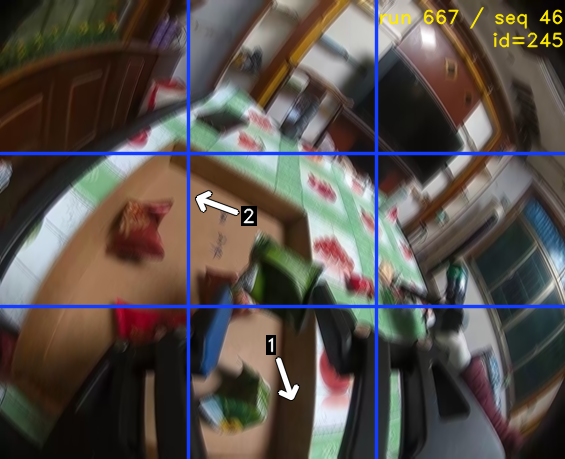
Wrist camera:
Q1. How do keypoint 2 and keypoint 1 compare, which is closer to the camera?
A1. Keypoint 1 is closer to the camera.

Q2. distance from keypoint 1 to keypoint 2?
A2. Just about 236 mm.

